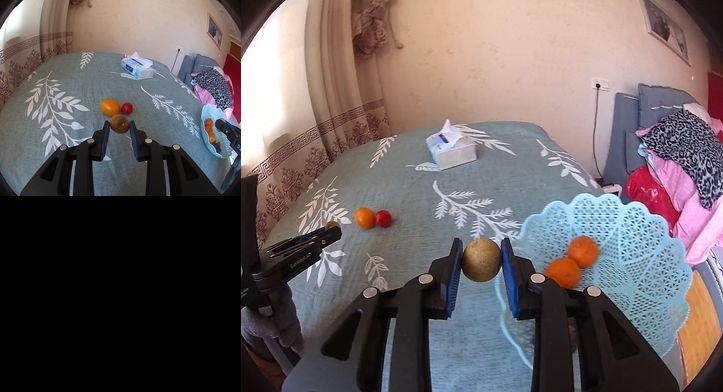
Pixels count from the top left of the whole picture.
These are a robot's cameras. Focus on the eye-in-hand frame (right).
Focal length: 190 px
From where this photo was taken, how far away is the blue basket at 633,241, in inches?
Answer: 7
From where this photo was taken, how far away is point 535,295, in inches?
Answer: 3
From where this photo was taken, how far away is point 501,57, in inches?
Answer: 36
From where this photo was taken, how far away is point 513,69, in inches?
Answer: 38
